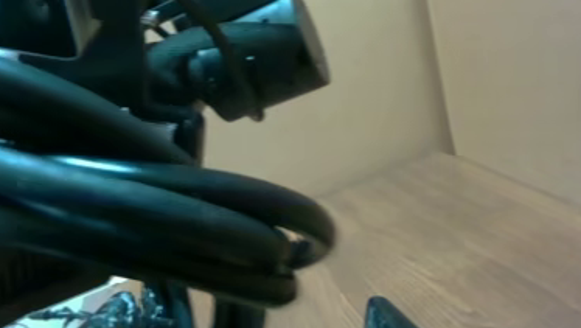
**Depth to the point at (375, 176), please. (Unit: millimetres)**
about 1103 mm

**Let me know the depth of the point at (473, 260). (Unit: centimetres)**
about 74.1 cm

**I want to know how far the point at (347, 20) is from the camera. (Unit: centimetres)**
about 100.4 cm

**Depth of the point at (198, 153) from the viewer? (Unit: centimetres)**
about 19.2 cm

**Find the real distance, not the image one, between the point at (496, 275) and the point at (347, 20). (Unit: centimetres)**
about 55.5 cm

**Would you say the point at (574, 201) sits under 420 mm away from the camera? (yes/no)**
no

